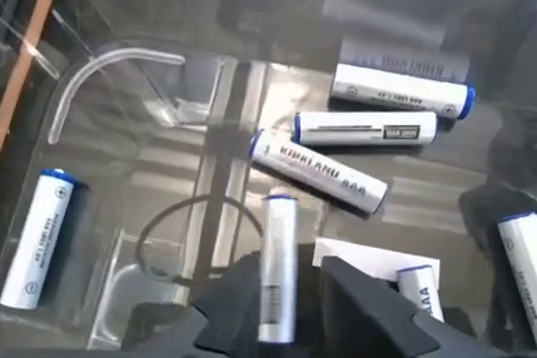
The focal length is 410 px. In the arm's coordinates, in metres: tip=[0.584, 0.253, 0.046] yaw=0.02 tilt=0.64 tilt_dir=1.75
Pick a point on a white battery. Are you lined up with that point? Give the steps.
White battery: pixel (277, 259)
Going straight down, the gripper lands at: (292, 281)
Error right in the picture: about -0.005 m
Error up in the picture: about 0.006 m
Picture right, in the arm's axes = (cos(yaw), sin(yaw)) = (cos(0.02), sin(0.02)) = (1.000, 0.020)
Picture up, in the arm's axes = (-sin(yaw), cos(yaw)) = (-0.020, 1.000)
Move = error right * picture right + error up * picture up = -0.005 * (1.000, 0.020) + 0.006 * (-0.020, 1.000) = (-0.005, 0.006) m
New position = tip + move = (0.584, 0.253) + (-0.005, 0.006) = (0.579, 0.259) m
Distance to move = sqrt((-0.005)^2 + 0.006^2) = 0.008 m
Lined up (within 0.02 m)? 0.008 < 0.02, so yes
